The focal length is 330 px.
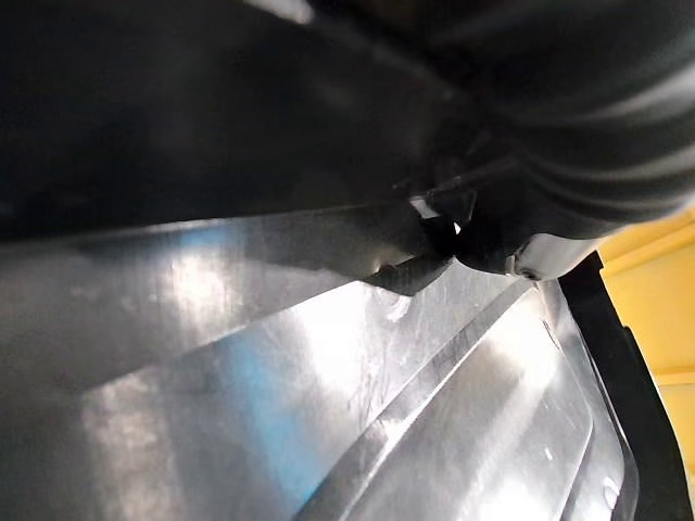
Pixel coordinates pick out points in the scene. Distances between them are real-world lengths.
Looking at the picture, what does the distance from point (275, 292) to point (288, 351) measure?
0.015 meters

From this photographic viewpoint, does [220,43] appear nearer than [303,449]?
Yes

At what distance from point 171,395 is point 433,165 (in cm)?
8.9

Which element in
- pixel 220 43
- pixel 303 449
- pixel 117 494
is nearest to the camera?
pixel 220 43

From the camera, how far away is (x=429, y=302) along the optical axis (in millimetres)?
117

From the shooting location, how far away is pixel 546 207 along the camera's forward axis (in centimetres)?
7.9

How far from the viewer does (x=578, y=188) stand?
64 mm

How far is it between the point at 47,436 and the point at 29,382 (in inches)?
0.43

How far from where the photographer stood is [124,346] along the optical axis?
0.063m

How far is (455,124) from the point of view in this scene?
8.0cm

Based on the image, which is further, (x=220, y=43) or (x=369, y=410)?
(x=369, y=410)

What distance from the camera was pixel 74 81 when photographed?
5.0 cm

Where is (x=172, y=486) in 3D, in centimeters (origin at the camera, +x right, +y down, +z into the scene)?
(-3.7, 4.3, 6.6)

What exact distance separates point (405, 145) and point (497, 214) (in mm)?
33

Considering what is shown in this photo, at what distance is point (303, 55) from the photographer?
46 mm

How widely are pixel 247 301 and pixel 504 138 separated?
2.49 inches

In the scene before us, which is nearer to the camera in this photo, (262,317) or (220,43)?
(220,43)

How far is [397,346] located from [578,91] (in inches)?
3.13

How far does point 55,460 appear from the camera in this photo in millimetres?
62

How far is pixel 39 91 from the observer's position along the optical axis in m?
0.038

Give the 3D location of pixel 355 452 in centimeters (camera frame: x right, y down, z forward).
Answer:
(0.0, 5.2, 9.4)

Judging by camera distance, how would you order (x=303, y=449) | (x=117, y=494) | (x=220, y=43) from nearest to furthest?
1. (x=220, y=43)
2. (x=117, y=494)
3. (x=303, y=449)

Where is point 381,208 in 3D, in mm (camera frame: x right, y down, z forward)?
(8, -20, 106)
